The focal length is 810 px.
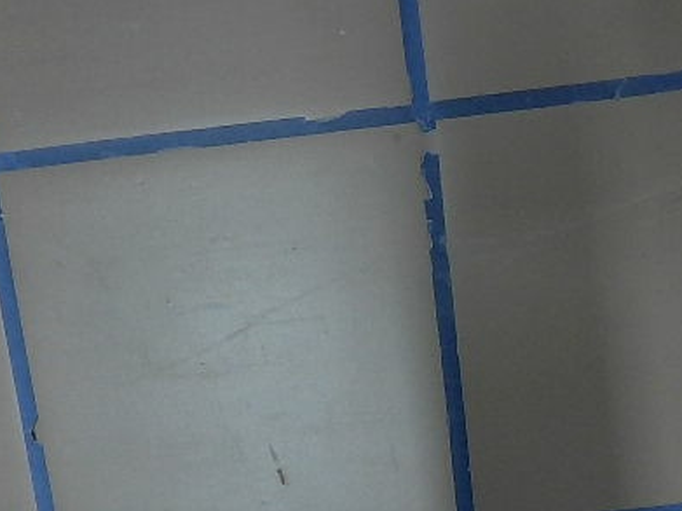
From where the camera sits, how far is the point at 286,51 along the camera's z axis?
429mm

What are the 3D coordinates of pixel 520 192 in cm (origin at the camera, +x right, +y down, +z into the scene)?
(9.7, -3.4, 43.1)

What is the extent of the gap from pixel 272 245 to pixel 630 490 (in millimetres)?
245

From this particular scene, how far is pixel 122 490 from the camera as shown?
18.52 inches

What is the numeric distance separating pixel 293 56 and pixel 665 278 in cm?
23.3

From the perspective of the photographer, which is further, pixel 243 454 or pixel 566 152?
pixel 243 454

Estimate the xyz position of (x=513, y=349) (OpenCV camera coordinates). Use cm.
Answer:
(9.6, 5.2, 44.3)

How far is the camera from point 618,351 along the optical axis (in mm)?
439

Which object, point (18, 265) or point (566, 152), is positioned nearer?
point (566, 152)

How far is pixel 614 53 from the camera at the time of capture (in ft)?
1.37

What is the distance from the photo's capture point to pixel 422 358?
0.45 m

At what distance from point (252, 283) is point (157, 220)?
0.06m

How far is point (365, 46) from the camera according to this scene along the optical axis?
42.6 centimetres

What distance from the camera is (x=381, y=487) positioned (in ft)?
1.51

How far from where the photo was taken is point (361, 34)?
0.42 metres

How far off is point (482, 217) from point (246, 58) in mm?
151

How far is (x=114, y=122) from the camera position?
1.446 ft

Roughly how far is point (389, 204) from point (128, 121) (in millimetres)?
147

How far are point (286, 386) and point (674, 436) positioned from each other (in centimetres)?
21.9

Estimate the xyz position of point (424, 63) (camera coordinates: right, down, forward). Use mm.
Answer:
(44, -101, 425)

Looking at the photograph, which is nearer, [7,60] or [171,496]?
[7,60]
